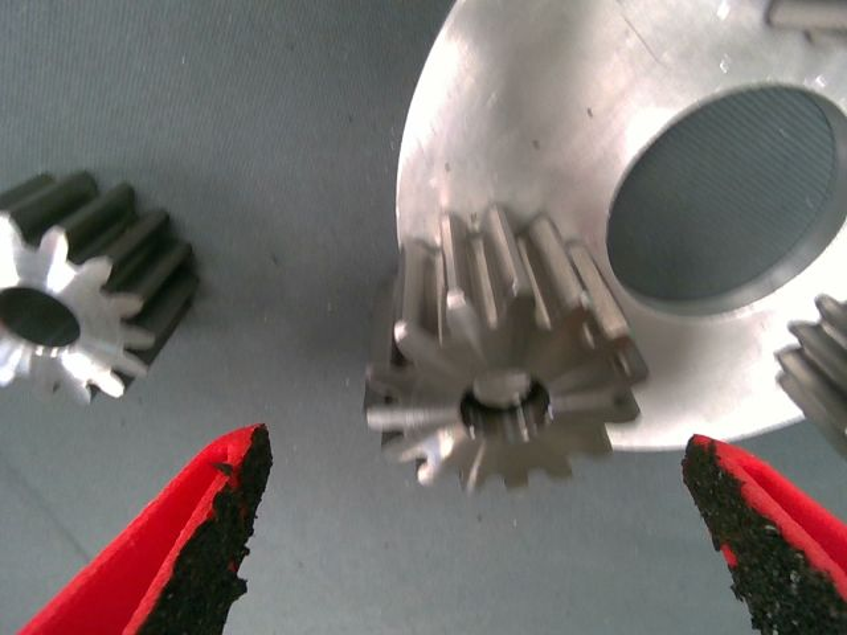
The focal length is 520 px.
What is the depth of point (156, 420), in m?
0.143
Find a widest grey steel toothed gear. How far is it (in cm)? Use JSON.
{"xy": [507, 360], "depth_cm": 8.5}
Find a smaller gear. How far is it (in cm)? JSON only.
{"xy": [813, 377], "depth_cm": 10.9}
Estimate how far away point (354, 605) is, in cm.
20.1
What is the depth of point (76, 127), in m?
0.099
